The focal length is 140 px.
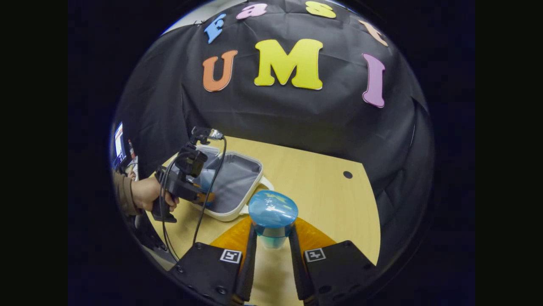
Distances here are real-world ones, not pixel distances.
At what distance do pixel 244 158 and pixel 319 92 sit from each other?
1.626 ft

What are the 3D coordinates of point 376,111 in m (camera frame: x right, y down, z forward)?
(0.543, -0.307, 0.487)

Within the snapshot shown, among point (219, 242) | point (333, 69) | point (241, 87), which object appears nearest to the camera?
point (219, 242)

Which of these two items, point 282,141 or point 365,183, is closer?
point 365,183

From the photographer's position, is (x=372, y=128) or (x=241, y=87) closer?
(x=372, y=128)

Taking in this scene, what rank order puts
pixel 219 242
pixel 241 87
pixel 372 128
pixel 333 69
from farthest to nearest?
pixel 241 87
pixel 372 128
pixel 333 69
pixel 219 242

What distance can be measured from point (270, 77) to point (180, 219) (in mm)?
807

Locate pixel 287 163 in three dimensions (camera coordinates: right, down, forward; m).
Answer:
(0.094, -0.015, 0.660)

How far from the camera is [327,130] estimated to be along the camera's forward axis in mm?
656

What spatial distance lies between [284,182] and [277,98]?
1.564ft

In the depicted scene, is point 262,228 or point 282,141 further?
point 282,141

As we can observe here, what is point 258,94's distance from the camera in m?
0.664

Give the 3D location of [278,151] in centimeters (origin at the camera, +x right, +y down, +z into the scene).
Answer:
(5.4, -9.0, 75.4)

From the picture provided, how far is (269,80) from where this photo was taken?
23.42 inches

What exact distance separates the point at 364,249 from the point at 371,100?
0.703 m

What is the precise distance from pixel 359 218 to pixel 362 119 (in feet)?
1.715

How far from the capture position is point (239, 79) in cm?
62.9

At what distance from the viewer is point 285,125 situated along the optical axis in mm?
724

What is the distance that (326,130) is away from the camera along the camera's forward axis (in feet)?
2.160

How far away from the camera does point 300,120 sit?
674mm

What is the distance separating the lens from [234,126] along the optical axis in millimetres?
837

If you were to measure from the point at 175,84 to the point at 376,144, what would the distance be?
4.737 ft

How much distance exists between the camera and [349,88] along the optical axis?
473mm
